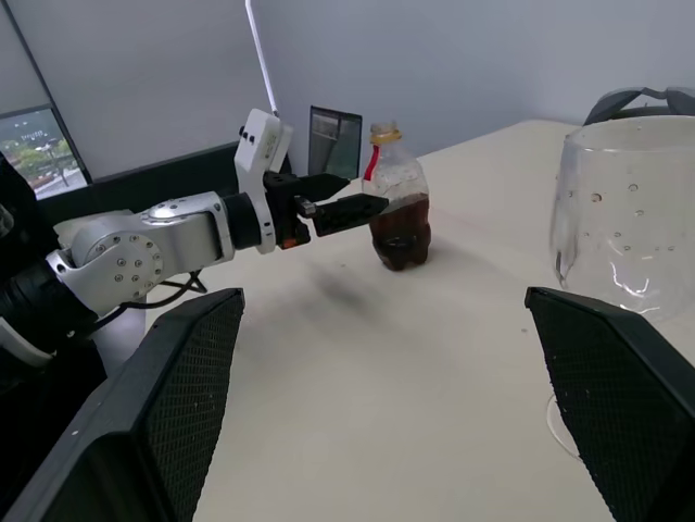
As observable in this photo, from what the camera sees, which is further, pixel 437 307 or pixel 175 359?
pixel 437 307

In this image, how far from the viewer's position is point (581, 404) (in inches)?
3.16

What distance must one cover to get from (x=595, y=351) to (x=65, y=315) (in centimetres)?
32.5

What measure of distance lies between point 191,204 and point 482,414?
0.267m

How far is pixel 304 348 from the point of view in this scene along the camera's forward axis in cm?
38.2

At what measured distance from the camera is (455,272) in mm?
435

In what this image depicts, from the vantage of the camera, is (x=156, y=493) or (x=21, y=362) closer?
(x=156, y=493)

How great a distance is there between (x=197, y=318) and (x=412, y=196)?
14.75 inches

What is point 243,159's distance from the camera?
34.5 cm

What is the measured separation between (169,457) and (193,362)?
1.5 centimetres

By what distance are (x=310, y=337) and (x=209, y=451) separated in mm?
316

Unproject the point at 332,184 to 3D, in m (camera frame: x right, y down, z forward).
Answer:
(-0.010, -0.072, 0.399)

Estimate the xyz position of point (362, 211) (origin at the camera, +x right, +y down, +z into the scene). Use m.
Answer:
(0.016, -0.044, 0.376)

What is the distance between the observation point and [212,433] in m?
0.081

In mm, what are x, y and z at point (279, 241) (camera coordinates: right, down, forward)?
(-56, -18, 373)

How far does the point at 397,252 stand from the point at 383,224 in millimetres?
33

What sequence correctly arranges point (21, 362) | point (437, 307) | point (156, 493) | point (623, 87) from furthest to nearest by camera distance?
point (623, 87) > point (437, 307) > point (21, 362) > point (156, 493)

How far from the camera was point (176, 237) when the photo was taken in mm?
326

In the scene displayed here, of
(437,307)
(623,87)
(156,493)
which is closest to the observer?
(156,493)

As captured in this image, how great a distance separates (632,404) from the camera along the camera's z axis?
6.6 centimetres

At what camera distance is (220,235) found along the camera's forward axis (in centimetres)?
34.1

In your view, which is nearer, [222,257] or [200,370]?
[200,370]

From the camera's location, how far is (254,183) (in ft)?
1.127
